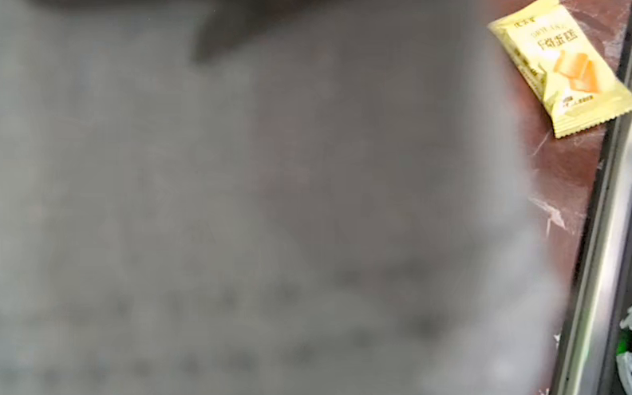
From the camera's point of view, is pixel (608,103) more than 20 centimeters away? (Y/N) Y
Along the viewing direction, how far away is pixel (611,282) in cm? 32.3 centimeters
Kindly provide the distance between pixel (608,103) and pixel (277,390). (Unit: cm) 36.2 centimeters
What is the distance between the camera and pixel (543,1) in cm? 37.2 centimeters
Distance to pixel (616,30) exceeds distance to pixel (277,390) by how much in cm? 33.7 centimeters
Estimate the real-world distance between pixel (543,1) and pixel (611,282). (Unit: cm) 16.9 centimeters
Straight-line distance, pixel (616,30) to pixel (558,276) in cm? 16.9 centimeters
For this image, determine the depth of pixel (610,88). (Unit: cm) 35.3 centimeters
